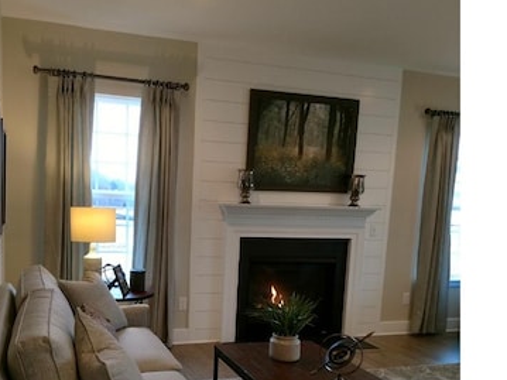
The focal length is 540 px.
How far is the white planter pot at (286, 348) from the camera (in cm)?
315.8
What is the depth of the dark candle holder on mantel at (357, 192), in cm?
512.1
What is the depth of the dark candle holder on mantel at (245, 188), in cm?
479.3
